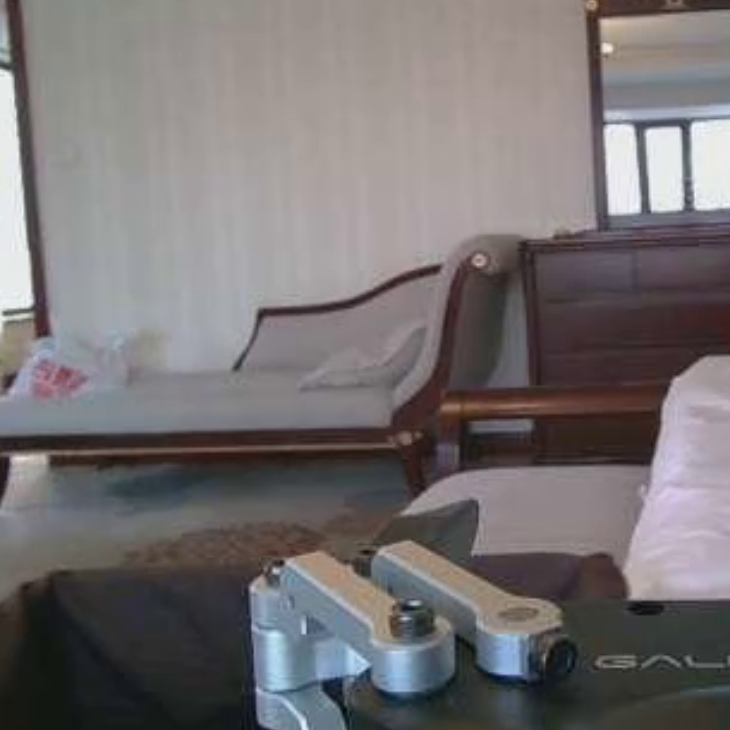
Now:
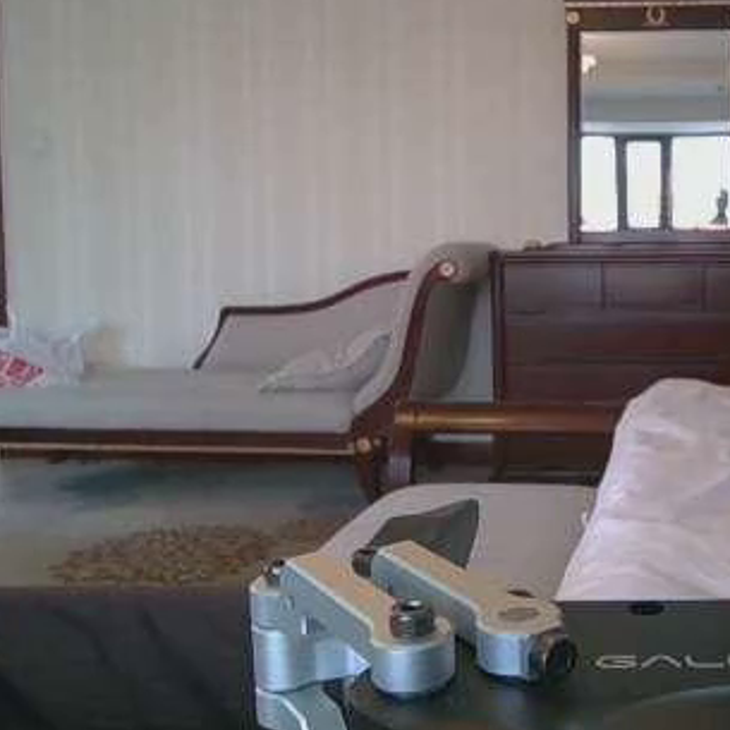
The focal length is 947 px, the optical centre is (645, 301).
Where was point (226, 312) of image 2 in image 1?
[262, 313]
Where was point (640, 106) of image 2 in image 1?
[662, 91]
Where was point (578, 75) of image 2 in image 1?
[598, 62]
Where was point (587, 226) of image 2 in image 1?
[614, 212]
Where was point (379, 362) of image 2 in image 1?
[416, 356]
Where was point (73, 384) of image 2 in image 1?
[117, 390]
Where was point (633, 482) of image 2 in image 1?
[691, 453]
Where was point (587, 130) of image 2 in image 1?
[610, 117]
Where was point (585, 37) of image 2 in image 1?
[604, 23]
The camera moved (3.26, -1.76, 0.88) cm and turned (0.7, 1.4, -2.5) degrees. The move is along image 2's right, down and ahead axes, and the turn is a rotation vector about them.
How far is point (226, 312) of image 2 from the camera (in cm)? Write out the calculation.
Same point in image 1: (262, 313)
Lens distortion: small
Corrected for the turn = (262, 313) rotated by (-0.7, -1.4, 2.5) degrees = (234, 307)
Disparity in x = 234 − 226 = 8 px, too small to triangulate
Depth by eye ≈ 377.6 cm
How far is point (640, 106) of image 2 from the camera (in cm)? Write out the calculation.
Same point in image 1: (662, 91)
Lens distortion: small
Corrected for the turn = (662, 91) rotated by (-0.7, -1.4, 2.5) degrees = (648, 104)
Disparity in x = 648 − 640 = 8 px, too small to triangulate
Depth by eye ≈ 370.2 cm
